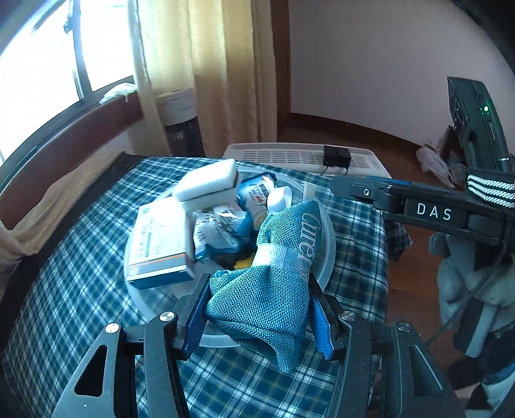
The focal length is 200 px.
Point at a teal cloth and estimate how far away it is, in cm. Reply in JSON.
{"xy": [258, 305], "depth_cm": 8.8}
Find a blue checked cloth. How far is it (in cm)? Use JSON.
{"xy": [249, 382], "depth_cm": 13.1}
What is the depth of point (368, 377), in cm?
4.1
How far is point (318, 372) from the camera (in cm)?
13.3
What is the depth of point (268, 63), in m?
0.891
